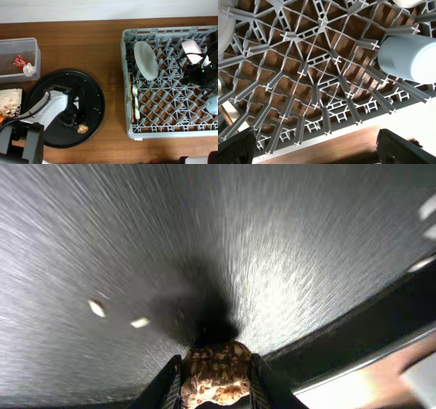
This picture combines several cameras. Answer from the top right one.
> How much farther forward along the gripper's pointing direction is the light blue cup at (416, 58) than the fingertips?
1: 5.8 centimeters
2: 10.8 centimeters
2: 10.8 centimeters
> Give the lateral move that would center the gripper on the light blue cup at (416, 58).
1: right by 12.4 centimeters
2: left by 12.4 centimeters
1: right by 12.4 centimeters
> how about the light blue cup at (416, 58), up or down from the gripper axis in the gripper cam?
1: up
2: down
1: up
